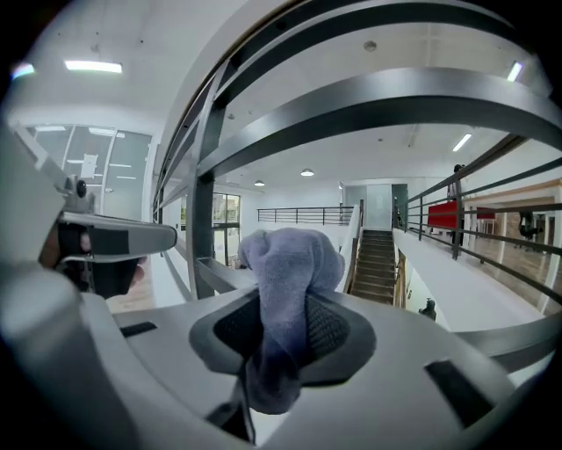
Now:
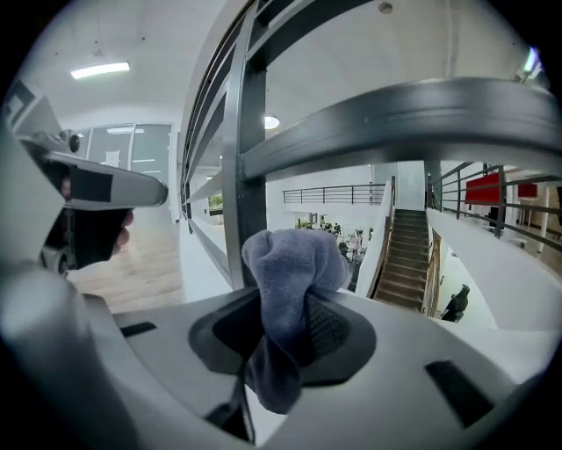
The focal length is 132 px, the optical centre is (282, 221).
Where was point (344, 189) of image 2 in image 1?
[316, 210]
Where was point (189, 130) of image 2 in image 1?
[167, 157]
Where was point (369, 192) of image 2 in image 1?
[339, 213]
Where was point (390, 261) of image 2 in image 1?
[358, 279]
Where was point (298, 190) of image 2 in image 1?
[272, 209]
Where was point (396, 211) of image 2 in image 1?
[364, 232]
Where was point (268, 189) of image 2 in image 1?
[242, 206]
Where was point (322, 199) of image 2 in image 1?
[295, 219]
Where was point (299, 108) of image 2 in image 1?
hidden
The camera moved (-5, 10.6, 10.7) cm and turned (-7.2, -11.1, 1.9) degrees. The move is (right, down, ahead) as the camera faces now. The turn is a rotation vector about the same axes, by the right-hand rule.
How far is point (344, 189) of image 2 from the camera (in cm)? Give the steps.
Same point in image 1: (316, 210)
Lens distortion: small
With the camera's turn undone = (316, 210) rotated by (7.2, 11.1, -1.9) degrees = (345, 190)
Parallax in x = 345 − 344 = 1 px, too small to triangulate
Depth ≈ 606.6 cm
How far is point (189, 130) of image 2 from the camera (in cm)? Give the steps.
Same point in image 1: (167, 157)
Lens distortion: too large to triangulate
Depth ≈ 73.6 cm
